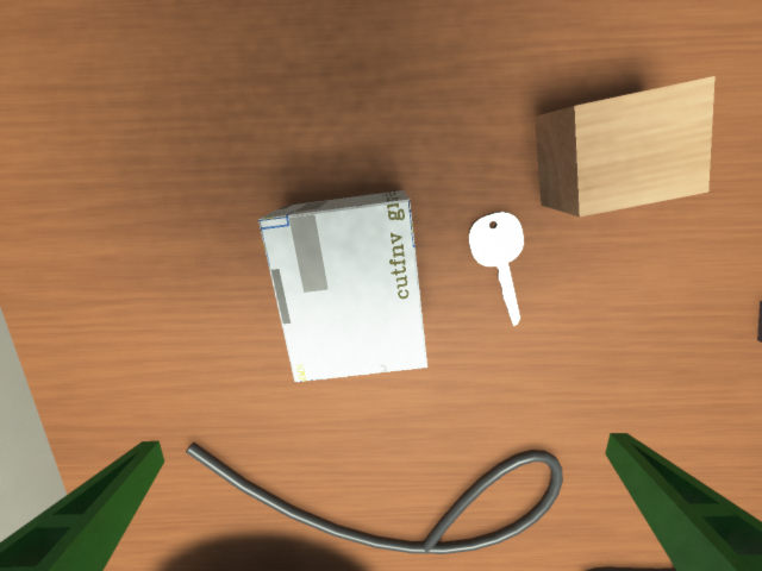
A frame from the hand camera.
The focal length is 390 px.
Input: How far the fingers are from the box near (347, 286) in inches? Roughly is fine.
Output: about 3 inches
Input: The key left of the gripper?
Output: no
Input: How far laterally do the gripper fingers have to travel to be aligned with the block near (626, 149) in inches? Roughly is fine.
Output: right 3 inches
Input: Measure the sideways offset of point (122, 101) from the jaws. Measure in inches. Roughly is fine.
Output: left 4 inches
Input: In this picture, point (719, 250) is left of the gripper or right?
Output: right
Input: In the gripper frame, how far must I translate up or down so I'm aligned with the block near (626, 149) in inches? Roughly is fine.
Output: up 3 inches
